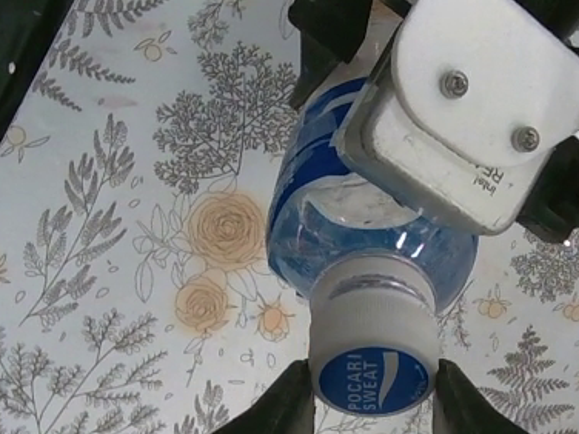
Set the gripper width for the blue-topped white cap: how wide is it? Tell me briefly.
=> 29 millimeters, roughly.
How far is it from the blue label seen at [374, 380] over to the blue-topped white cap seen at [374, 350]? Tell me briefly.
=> ~8 millimeters
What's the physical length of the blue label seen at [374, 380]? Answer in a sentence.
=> That's around 24 millimeters.
